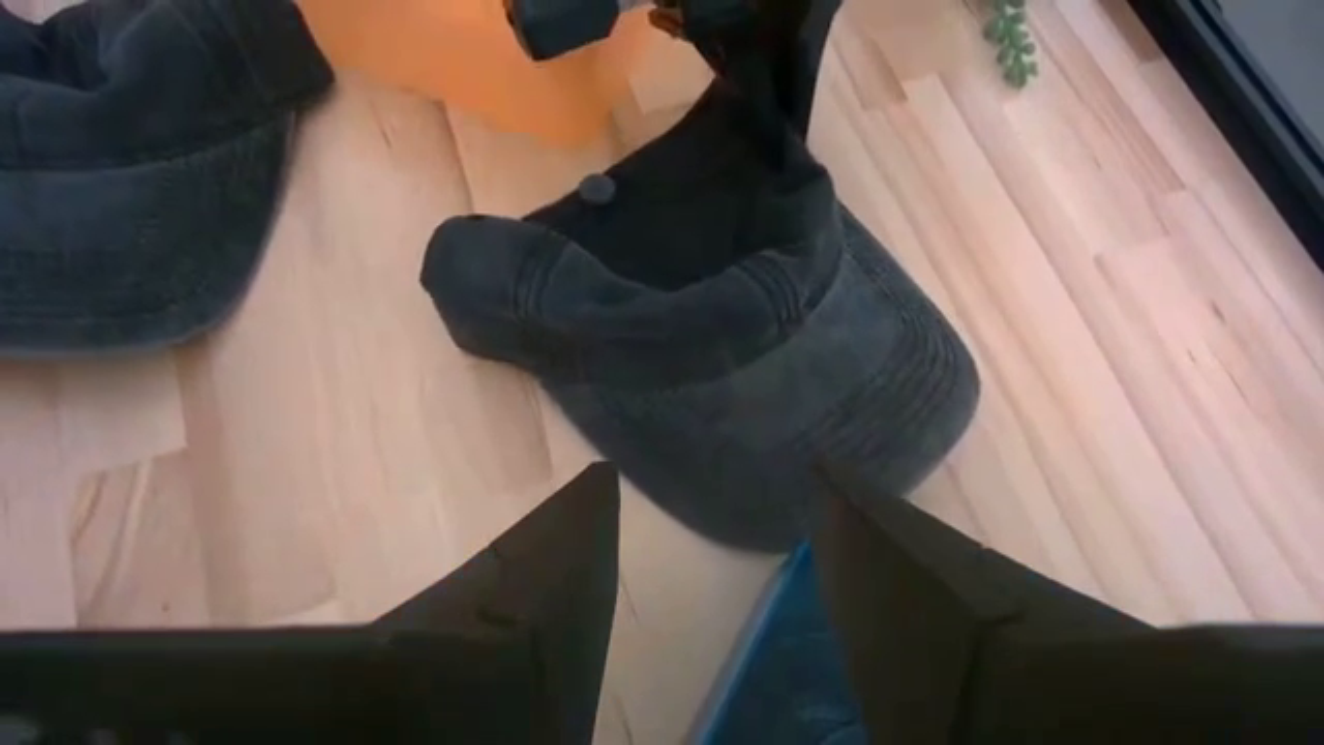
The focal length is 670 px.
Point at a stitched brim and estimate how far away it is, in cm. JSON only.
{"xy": [131, 245], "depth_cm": 27.0}
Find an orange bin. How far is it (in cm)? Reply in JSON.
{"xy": [435, 48], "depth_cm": 30.0}
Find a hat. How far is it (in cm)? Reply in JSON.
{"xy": [154, 85], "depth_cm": 27.3}
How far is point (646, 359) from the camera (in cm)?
24.9
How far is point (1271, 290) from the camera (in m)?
0.328
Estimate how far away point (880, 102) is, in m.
0.352
